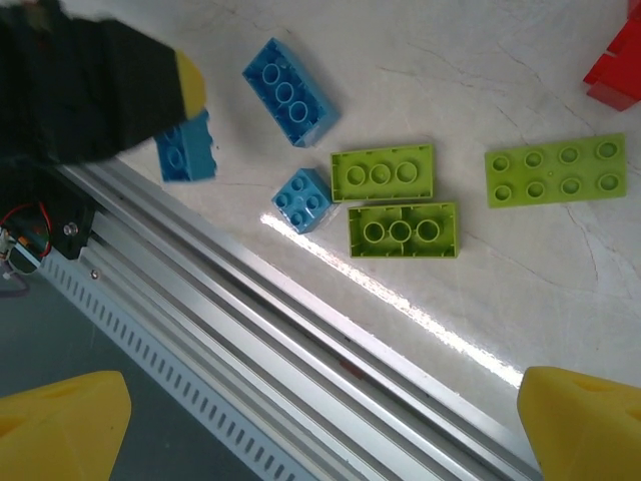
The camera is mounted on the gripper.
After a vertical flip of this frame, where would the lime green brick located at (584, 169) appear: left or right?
right
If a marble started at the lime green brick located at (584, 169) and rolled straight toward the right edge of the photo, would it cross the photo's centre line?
no
